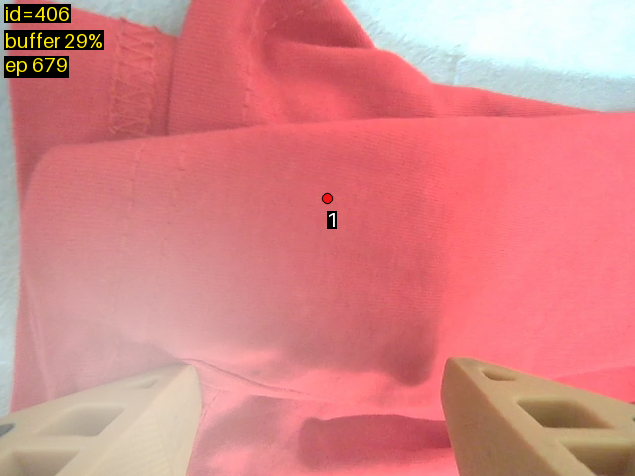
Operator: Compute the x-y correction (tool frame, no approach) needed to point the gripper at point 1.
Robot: The planar move that aligns the end effector with point 1 is 2 mm to the right and 43 mm up.
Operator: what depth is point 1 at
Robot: In camera coordinates, point 1 has a depth of 82 mm.
